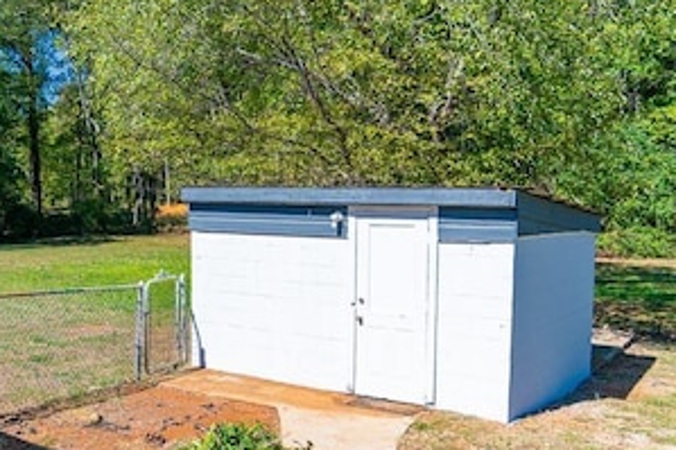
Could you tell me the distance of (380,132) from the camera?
37.9ft

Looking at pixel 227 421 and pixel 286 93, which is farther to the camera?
pixel 286 93

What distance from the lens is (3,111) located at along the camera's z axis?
103ft

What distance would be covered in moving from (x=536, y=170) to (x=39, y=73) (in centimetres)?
2846

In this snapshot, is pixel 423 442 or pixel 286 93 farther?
pixel 286 93

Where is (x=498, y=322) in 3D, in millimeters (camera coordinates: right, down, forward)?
(1427, 911, 7465)

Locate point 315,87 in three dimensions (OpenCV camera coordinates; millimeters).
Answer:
(-395, -2045, 11956)

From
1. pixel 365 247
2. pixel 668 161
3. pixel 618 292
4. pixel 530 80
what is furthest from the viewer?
pixel 668 161

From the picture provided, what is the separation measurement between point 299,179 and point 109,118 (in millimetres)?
4413

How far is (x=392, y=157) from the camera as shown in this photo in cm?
1163

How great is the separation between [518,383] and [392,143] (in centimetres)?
485

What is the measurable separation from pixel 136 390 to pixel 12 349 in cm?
286

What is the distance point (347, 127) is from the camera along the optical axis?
1185 cm

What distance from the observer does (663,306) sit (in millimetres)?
16651

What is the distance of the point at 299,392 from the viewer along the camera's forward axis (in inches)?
324

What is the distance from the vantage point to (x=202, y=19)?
38.5 ft

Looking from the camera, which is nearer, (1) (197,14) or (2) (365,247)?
(2) (365,247)

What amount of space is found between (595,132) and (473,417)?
20.9ft

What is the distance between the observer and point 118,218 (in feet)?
125

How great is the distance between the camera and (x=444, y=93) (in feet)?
37.3

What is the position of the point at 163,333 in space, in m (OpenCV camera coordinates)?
(-2.59, 1.61, 11.19)

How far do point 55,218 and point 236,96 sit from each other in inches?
952

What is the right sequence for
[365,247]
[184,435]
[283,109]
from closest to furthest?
1. [184,435]
2. [365,247]
3. [283,109]
